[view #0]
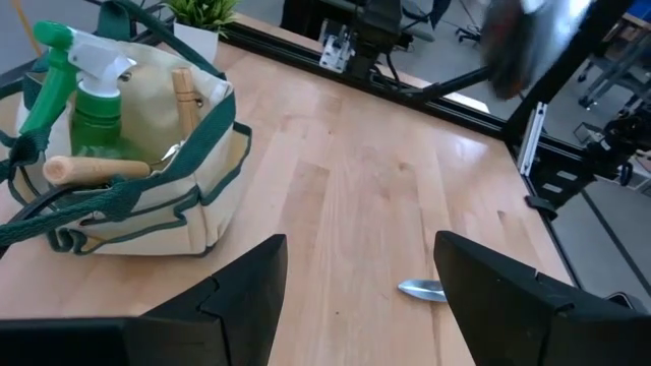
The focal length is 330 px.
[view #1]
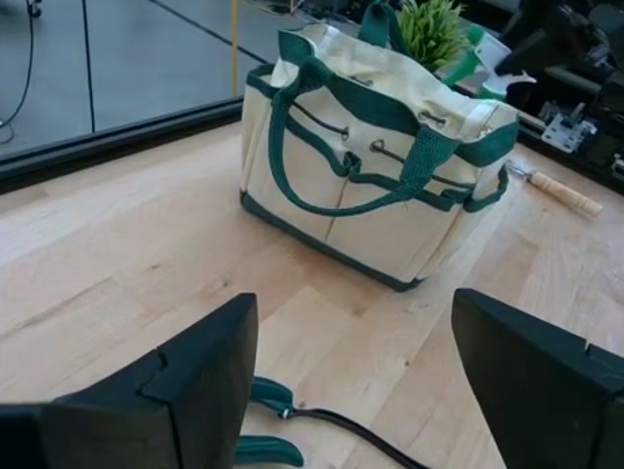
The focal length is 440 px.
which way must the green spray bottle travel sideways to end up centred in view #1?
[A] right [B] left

B

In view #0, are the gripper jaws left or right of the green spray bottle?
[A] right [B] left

A

